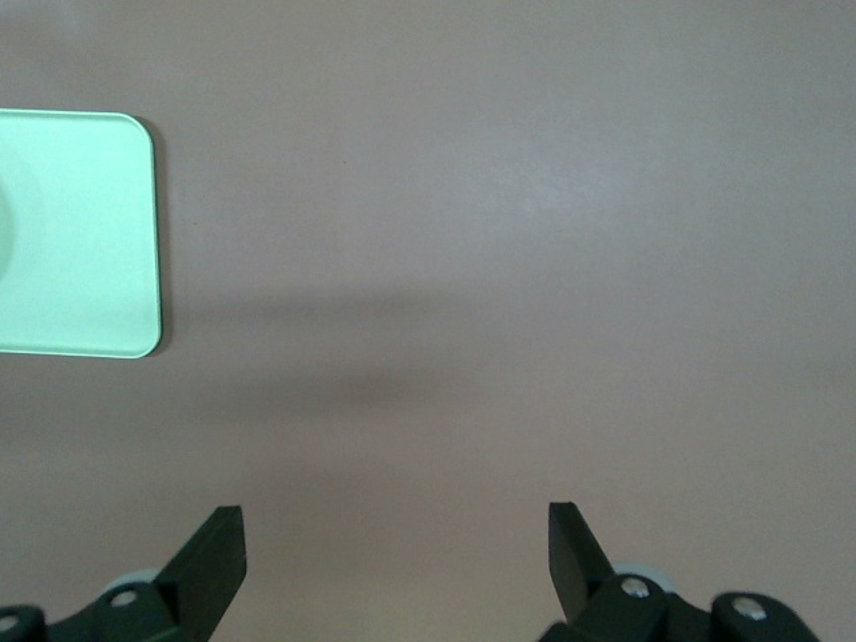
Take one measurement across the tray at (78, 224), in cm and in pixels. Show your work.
True size ≈ 26.9 cm
Opposite edges: (80, 113), (80, 355)
Size in the image = 355 − 113 = 242 px
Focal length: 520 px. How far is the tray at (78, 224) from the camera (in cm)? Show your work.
Distance = focal length × true size ÷ size in the image = 520 × 26.9 ÷ 242 = 57.8 cm
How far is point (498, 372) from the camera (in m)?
0.58
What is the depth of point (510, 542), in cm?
61.5
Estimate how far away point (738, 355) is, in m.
0.56
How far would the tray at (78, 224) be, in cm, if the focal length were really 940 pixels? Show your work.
Distance = focal length × true size ÷ size in the image = 940 × 26.9 ÷ 242 = 104.5 cm
